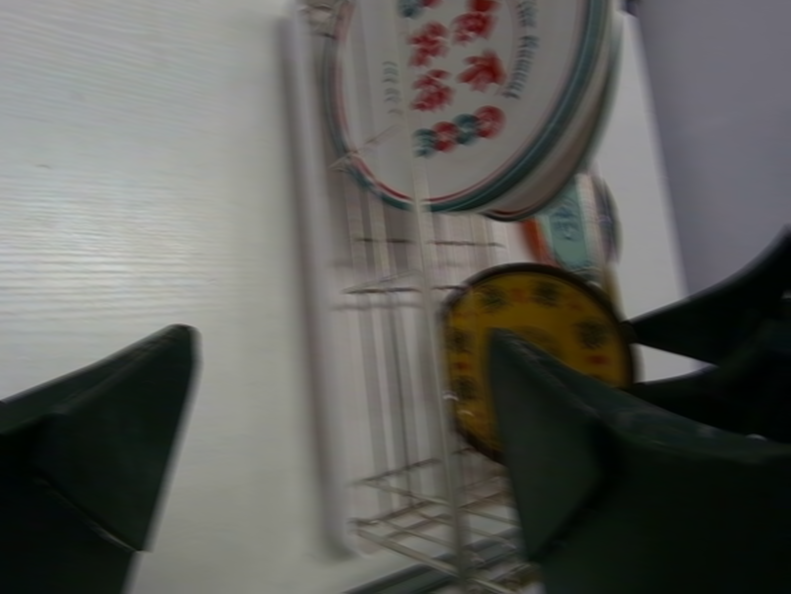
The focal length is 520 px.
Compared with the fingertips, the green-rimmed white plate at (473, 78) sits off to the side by 7.4 cm to the right.
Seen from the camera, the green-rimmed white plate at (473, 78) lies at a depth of 31.4 cm.
